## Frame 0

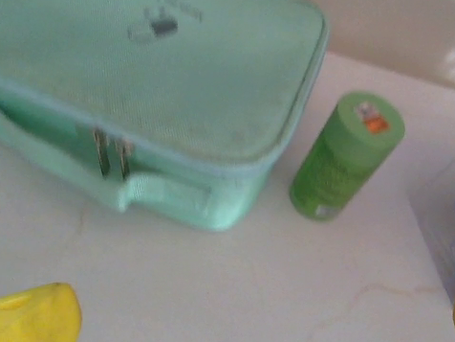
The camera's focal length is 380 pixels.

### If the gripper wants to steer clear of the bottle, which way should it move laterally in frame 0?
Left.

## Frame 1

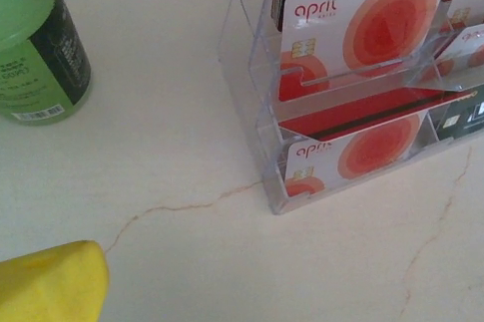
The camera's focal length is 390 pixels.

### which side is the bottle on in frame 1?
Left.

